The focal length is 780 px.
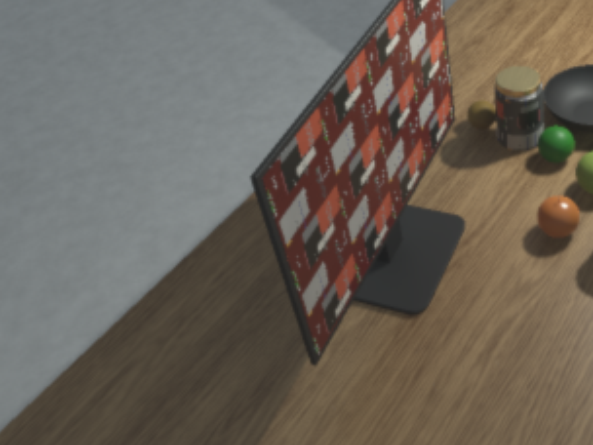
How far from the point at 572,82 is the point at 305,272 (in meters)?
0.804

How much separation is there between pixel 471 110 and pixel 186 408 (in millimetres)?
735

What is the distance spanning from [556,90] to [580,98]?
5.1 cm

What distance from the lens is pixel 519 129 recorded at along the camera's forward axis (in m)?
1.383

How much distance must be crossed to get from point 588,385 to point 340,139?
1.582 feet

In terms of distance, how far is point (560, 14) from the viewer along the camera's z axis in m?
1.728

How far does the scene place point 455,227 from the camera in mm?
1311

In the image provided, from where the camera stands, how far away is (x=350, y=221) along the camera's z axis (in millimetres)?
1095

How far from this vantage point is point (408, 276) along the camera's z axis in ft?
4.132

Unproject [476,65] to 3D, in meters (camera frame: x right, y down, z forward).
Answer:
(0.390, -0.340, 1.650)

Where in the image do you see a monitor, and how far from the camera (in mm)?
(367, 172), 1113 mm

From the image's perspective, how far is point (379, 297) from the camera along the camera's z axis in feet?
4.076

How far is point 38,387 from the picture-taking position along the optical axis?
88.05 inches

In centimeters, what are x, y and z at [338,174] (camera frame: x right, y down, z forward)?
(5.5, -6.3, 103.2)

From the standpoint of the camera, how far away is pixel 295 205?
950 millimetres
